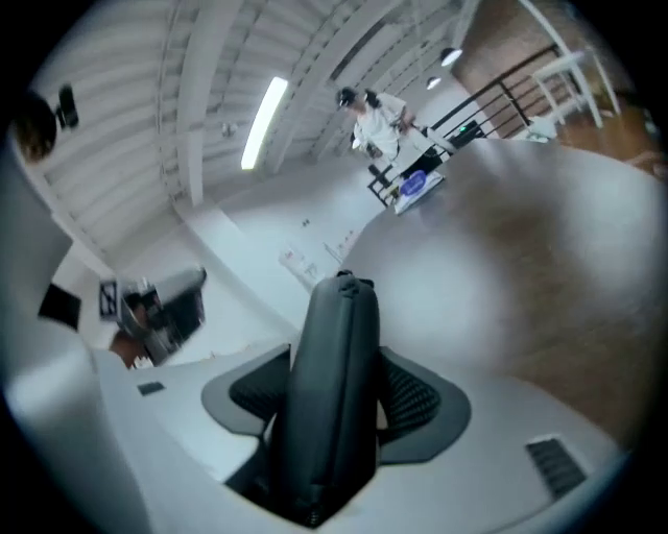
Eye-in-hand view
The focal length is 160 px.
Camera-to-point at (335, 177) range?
4.52 m
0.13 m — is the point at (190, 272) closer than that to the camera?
no
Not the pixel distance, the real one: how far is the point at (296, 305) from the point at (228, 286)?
1.08 m
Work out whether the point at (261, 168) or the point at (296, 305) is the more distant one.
the point at (261, 168)
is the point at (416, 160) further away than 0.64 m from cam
yes
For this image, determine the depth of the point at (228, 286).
2.08 m
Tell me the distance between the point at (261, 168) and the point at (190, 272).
3.83 m
